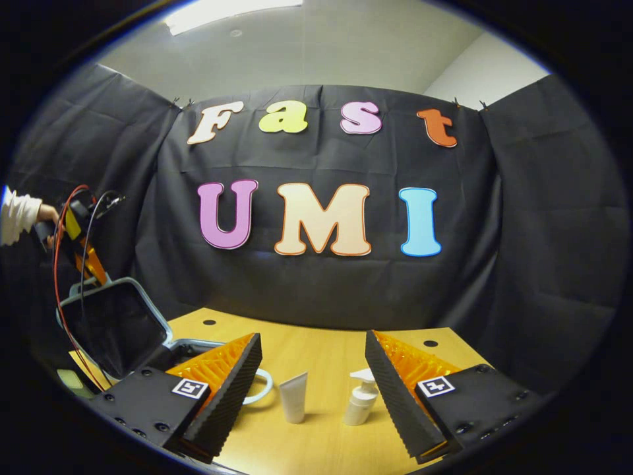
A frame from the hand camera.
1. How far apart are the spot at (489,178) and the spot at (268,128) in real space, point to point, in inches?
45.6 in.
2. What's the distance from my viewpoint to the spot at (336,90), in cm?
90.4 cm.
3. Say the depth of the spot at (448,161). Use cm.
81.4 cm.
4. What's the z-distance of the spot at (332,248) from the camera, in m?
0.800 m.
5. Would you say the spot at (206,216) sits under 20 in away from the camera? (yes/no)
No.
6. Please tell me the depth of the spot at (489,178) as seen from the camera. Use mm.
782 mm.
